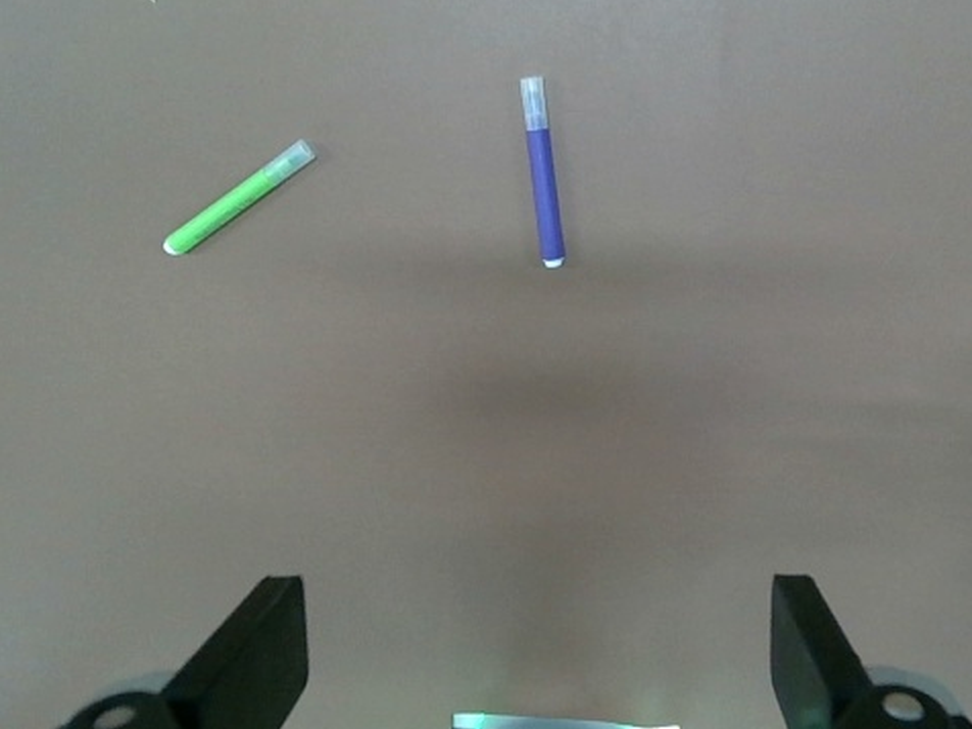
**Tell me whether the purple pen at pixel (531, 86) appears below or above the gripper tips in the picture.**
In the picture, the purple pen at pixel (531, 86) is above the gripper tips.

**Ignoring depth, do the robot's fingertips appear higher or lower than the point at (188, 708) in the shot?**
In the shot, the robot's fingertips appear higher than the point at (188, 708).

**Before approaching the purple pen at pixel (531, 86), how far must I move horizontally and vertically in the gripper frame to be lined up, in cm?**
Move 3.0 centimeters to the left and 16.9 centimeters up.

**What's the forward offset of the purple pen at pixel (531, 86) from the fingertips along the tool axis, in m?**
Still 0.385 meters.

